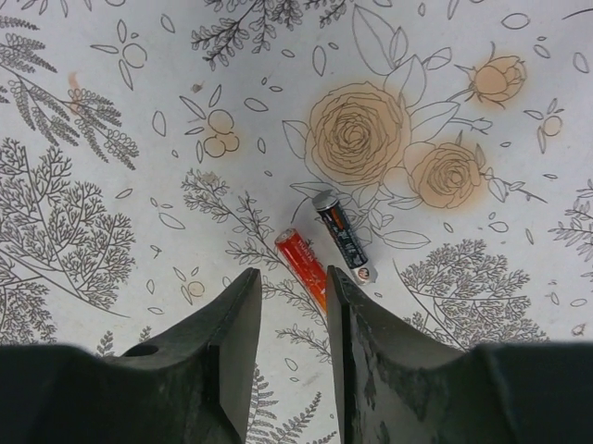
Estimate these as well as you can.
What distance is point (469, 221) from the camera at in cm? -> ~16.8 centimetres
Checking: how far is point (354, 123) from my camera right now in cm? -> ~15.2 centimetres
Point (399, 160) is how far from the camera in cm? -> ~15.8 centimetres
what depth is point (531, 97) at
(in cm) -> ~15.2 centimetres
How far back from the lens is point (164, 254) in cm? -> ~16.7 centimetres
